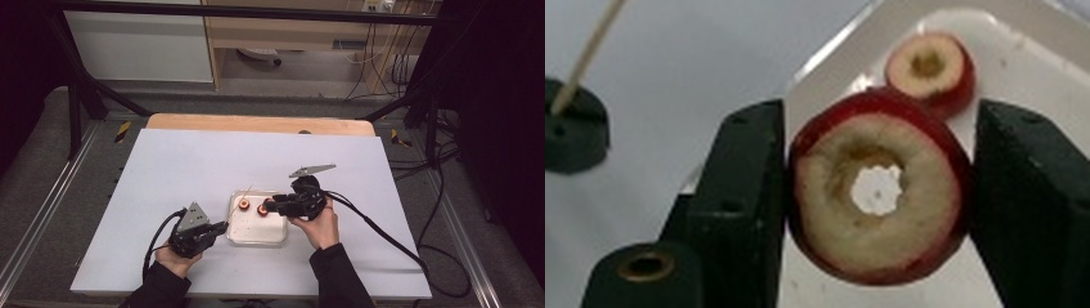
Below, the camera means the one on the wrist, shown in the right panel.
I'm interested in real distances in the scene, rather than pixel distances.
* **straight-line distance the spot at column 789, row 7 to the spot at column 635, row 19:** 8 centimetres
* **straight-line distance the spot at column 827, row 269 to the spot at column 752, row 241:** 2 centimetres
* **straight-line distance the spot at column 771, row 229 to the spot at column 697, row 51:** 23 centimetres
